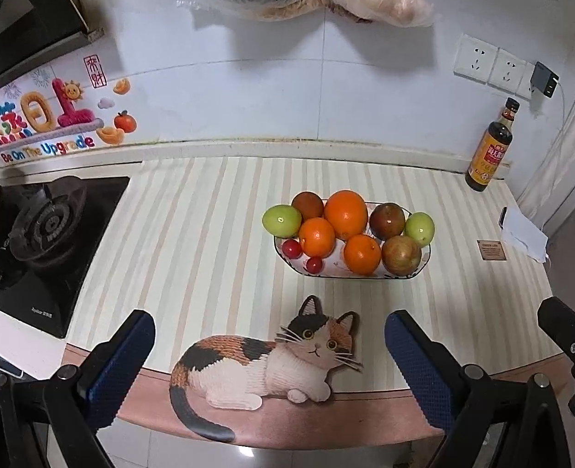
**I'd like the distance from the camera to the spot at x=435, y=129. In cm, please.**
~54.7 cm.

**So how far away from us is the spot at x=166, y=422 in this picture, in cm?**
~31.4 cm.

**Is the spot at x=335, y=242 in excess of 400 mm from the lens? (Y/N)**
Y.

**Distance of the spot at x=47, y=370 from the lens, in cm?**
~32.7 cm.

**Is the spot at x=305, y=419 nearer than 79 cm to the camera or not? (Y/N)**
Y.

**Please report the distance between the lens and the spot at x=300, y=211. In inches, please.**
~18.5 in.

